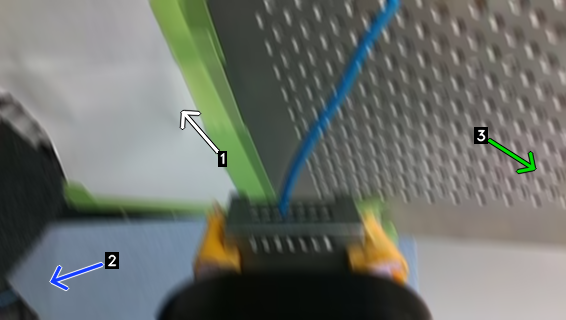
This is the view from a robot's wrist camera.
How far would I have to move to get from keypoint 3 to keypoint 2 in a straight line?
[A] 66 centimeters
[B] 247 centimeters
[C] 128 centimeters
A
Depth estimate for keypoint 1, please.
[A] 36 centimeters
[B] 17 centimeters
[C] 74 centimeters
A
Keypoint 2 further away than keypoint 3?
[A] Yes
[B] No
A
